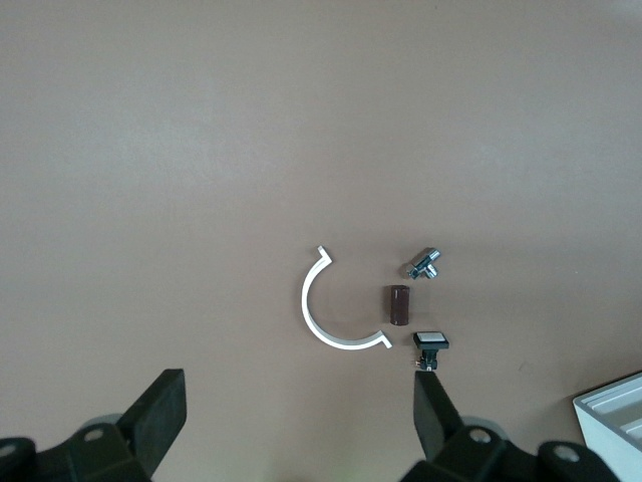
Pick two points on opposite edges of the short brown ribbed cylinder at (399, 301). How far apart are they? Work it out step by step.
Actual span: about 6.6 cm
Edge pixels: (398, 325), (400, 285)
Span in the image = sqrt((400 - 398)^2 + (325 - 285)^2) = 40 px
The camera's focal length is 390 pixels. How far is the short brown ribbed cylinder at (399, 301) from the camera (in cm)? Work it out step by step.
Distance = focal length * actual span / span in the image = 390 * 6.6 / 40 = 64.3 cm
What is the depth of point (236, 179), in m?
0.604
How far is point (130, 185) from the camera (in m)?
0.597
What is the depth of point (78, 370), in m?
0.633
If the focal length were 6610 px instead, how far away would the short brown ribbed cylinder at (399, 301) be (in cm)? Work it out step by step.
Distance = focal length * actual span / span in the image = 6610 * 6.6 / 40 = 1090.7 cm
